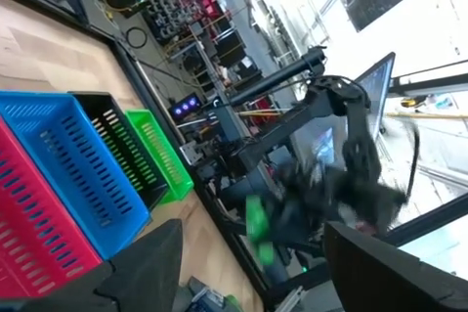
What movement along the gripper's own three axes takes its tips to the red basket @ (0, 246)?
a: left by 161 mm, down by 60 mm and forward by 84 mm
b: right by 161 mm, down by 60 mm and forward by 84 mm
c: left by 161 mm, up by 60 mm and forward by 84 mm
d: right by 161 mm, up by 60 mm and forward by 84 mm
a
How far does the hand need to go straight ahead to be even with the black basket @ (117, 132)?
a: 195 mm
b: 311 mm
b
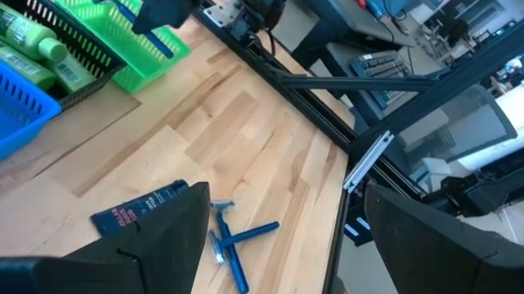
What movement along the gripper's own three axes takes its tips to the dark blue DSC packet @ (110, 219)?
a: left by 166 mm, up by 122 mm and forward by 162 mm
b: left by 166 mm, down by 122 mm and forward by 162 mm
c: right by 166 mm, down by 122 mm and forward by 162 mm
d: right by 166 mm, up by 122 mm and forward by 162 mm
b
How far does the hand need to go straight ahead to be even with the bright green bottle @ (24, 34)?
a: 235 mm
b: 153 mm
c: 100 mm
d: 359 mm
a
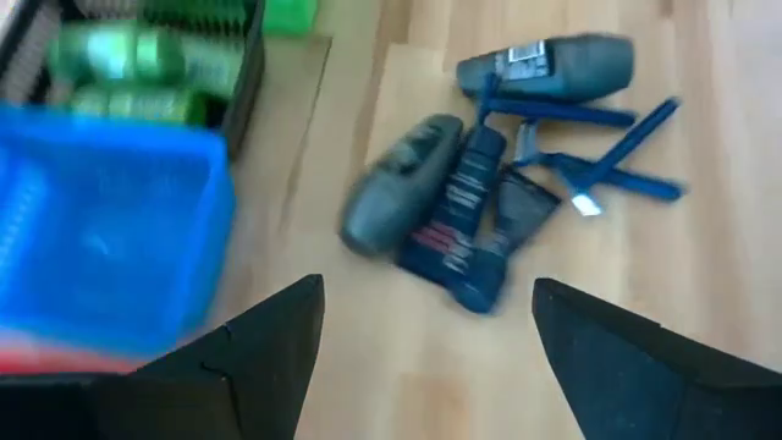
What movement along the gripper's own three axes takes its tips to the black basket @ (26, 80)?
a: left by 251 mm, up by 56 mm and forward by 175 mm
b: right by 251 mm, up by 56 mm and forward by 175 mm
c: left by 251 mm, down by 56 mm and forward by 175 mm
d: right by 251 mm, down by 56 mm and forward by 175 mm
a
